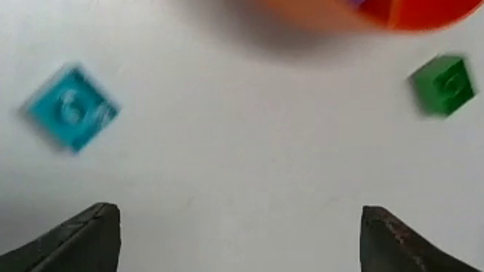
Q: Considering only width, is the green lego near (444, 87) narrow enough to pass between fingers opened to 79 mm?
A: Yep
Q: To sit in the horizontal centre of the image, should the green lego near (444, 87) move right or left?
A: Left
